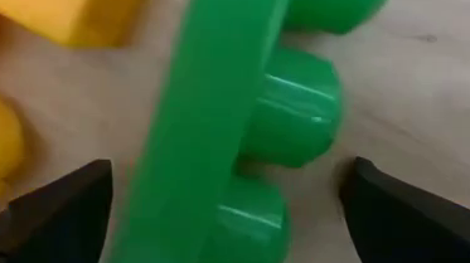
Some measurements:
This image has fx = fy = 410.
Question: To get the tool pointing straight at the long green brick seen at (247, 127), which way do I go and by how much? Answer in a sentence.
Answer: You'd go 0.001 metres right and 0.021 metres up.

